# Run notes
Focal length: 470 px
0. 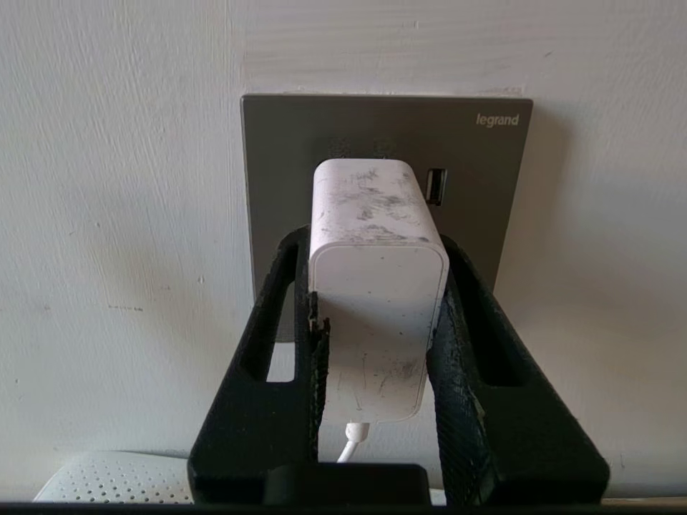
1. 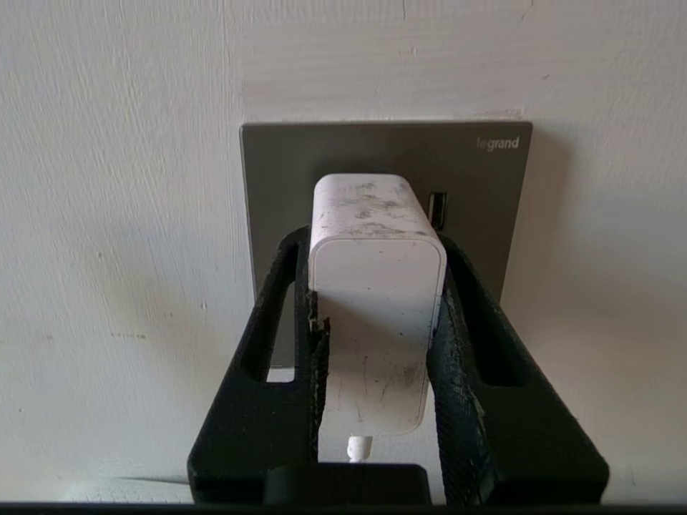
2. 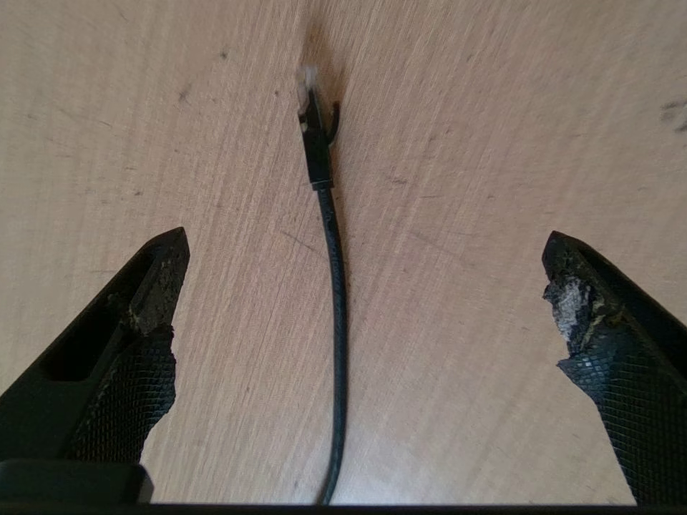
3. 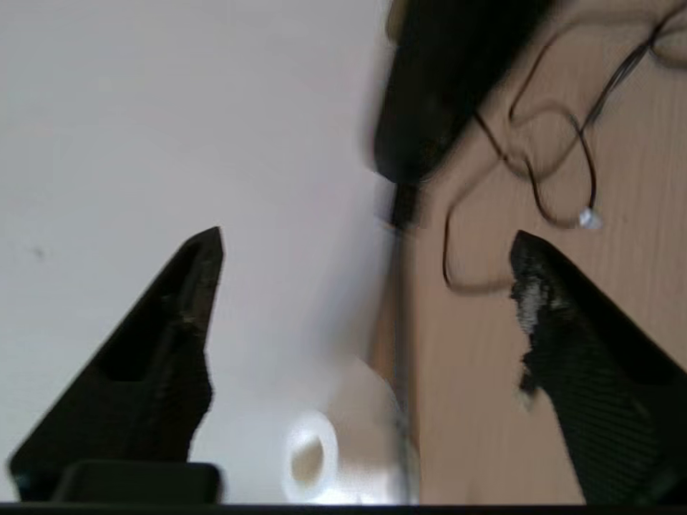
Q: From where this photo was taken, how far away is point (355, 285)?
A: 540 millimeters
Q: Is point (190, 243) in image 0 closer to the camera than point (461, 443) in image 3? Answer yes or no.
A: yes
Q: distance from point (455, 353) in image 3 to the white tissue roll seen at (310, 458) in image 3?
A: 171 millimeters
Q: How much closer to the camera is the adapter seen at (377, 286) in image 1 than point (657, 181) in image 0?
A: 62 millimeters
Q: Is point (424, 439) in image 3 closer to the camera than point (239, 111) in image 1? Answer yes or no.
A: no
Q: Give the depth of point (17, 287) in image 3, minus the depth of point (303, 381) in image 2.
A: 154 millimeters
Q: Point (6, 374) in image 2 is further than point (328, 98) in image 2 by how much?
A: 54 millimeters
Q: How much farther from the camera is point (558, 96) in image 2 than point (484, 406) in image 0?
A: 83 millimeters
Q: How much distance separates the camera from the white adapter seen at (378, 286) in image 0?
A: 103 millimeters
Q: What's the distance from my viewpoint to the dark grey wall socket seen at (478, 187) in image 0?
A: 157 millimeters
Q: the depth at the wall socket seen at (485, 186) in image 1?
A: 154 millimeters
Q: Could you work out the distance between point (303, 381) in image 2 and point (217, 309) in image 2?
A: 48 millimeters
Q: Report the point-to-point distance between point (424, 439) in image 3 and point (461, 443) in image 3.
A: 45 millimeters
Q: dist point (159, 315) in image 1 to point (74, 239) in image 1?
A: 40 millimeters
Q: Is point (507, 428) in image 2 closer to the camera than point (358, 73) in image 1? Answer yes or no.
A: no
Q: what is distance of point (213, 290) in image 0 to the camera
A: 177 millimeters
